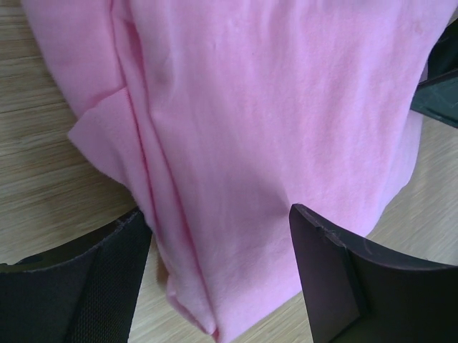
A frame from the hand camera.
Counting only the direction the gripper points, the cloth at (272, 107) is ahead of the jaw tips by 4 centimetres.
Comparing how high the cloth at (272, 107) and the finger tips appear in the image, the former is higher.
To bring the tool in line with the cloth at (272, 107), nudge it right.
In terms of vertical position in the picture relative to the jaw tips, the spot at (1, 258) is further down.
